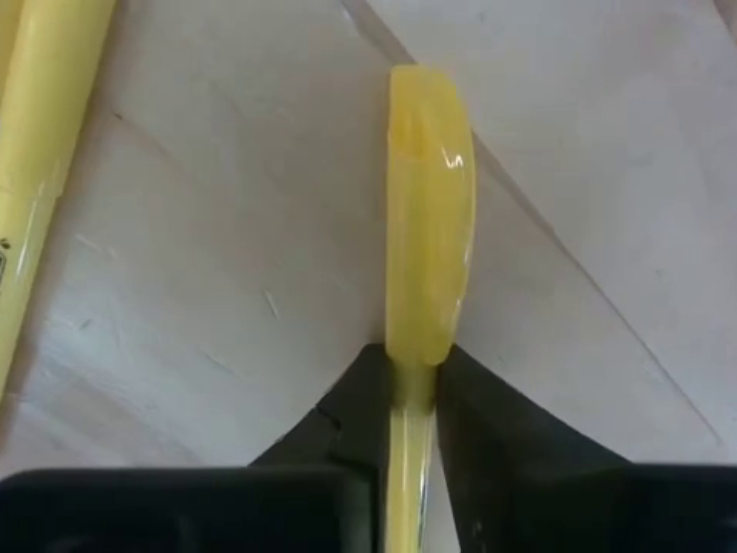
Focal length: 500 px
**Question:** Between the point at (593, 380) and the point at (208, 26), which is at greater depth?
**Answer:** I think the point at (593, 380).

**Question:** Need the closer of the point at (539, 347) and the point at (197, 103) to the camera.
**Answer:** It looks like the point at (197, 103) is nearer.

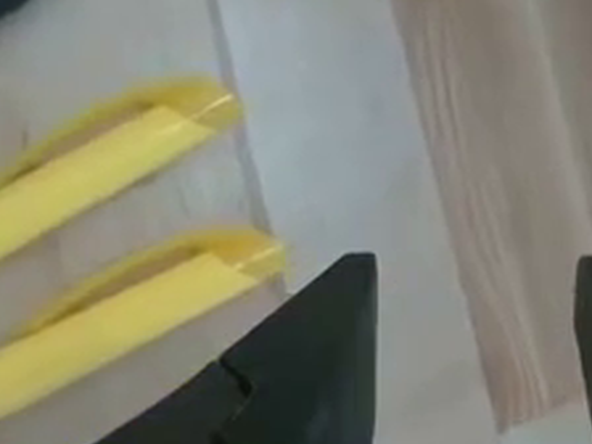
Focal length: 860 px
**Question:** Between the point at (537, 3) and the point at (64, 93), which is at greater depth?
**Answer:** I think the point at (537, 3).

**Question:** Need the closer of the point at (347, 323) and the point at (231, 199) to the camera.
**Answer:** It looks like the point at (347, 323) is nearer.

